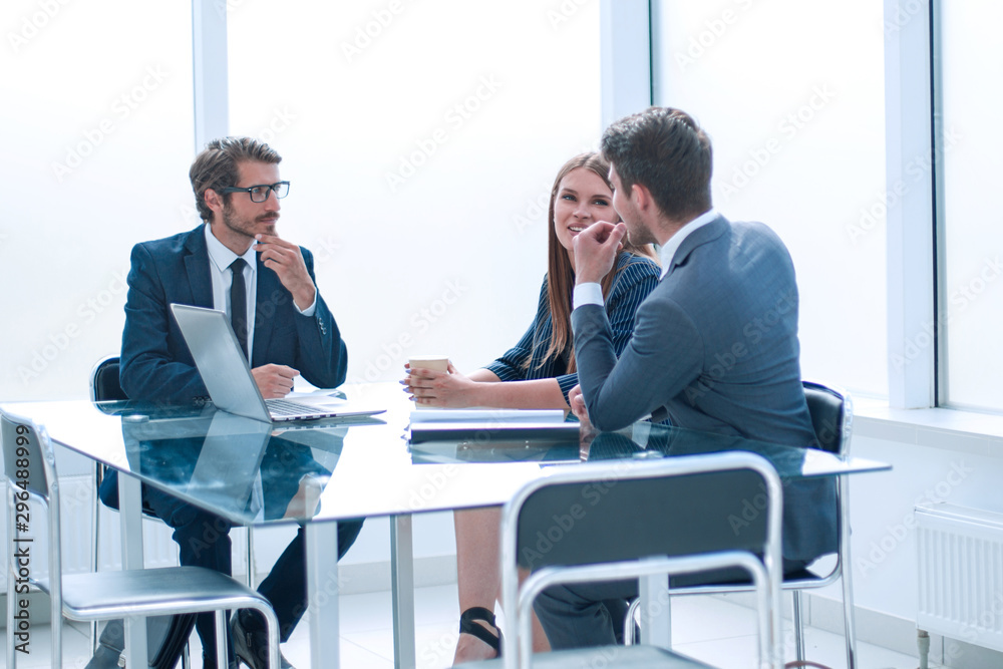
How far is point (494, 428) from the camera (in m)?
5.542
